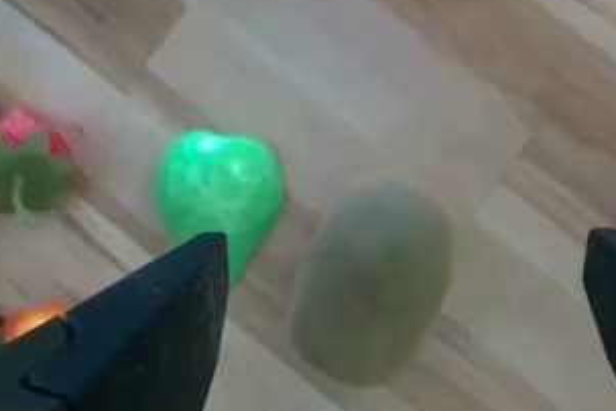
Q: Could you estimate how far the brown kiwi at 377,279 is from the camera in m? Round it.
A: I'd say 0.21 meters.
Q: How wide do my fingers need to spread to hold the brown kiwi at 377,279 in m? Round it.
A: 0.05 meters
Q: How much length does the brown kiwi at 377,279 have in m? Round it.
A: 0.07 meters, roughly.
